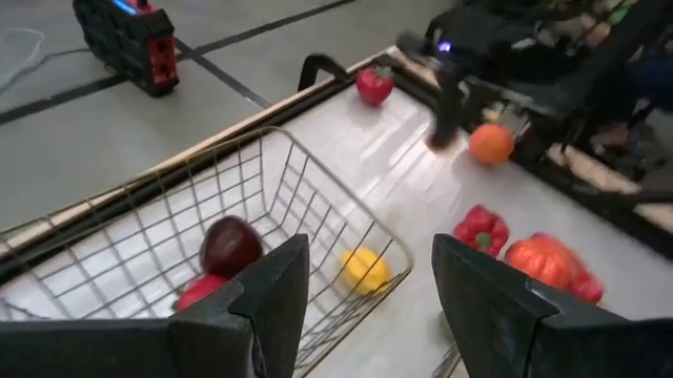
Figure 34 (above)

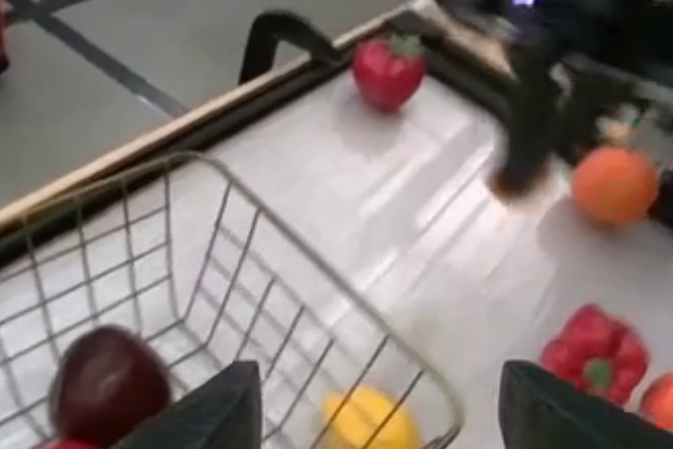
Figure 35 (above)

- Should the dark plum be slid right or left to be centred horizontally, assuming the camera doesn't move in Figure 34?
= right
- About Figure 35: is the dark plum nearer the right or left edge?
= left
